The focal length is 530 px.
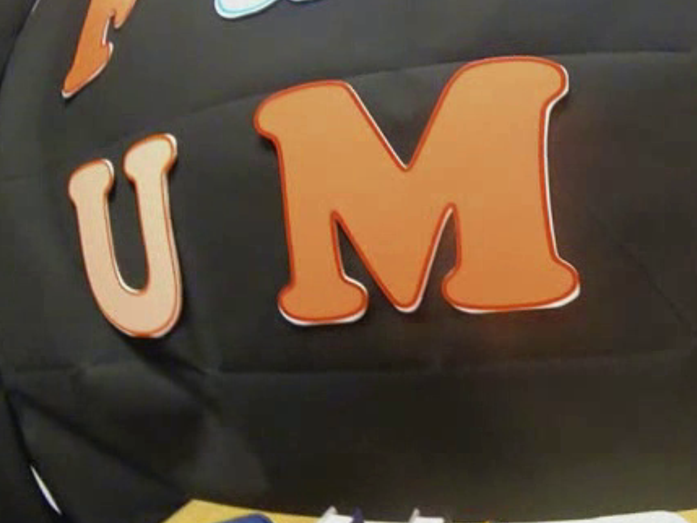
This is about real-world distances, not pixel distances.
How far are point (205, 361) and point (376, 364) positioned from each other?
0.273 metres

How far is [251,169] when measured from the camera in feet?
2.057

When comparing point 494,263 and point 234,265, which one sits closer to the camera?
point 494,263

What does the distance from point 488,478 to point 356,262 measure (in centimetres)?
36.4

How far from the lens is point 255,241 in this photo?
64.2cm

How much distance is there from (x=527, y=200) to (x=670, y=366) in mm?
280

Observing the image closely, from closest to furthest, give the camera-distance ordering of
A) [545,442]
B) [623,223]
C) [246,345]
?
1. [623,223]
2. [545,442]
3. [246,345]

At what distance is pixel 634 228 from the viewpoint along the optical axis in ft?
1.588

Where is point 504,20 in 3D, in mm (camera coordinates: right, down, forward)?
(138, -301, 498)

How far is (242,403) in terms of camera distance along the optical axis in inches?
28.65

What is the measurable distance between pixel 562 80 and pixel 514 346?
34.0 cm

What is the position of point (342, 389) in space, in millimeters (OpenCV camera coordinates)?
(-16, 179, 656)

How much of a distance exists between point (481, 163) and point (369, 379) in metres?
0.322

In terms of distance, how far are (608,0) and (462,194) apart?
11.58 inches

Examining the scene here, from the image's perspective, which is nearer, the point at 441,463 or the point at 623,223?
the point at 623,223

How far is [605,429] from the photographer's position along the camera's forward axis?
1.796 ft

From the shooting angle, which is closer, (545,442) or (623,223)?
(623,223)

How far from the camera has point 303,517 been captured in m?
0.768

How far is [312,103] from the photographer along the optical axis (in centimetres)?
58.3

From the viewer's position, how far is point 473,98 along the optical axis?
51.8 cm

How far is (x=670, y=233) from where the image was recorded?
1.545 feet

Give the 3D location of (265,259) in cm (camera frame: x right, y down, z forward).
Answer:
(-10.6, -0.5, 64.3)

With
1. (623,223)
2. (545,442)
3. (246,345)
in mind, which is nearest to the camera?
(623,223)
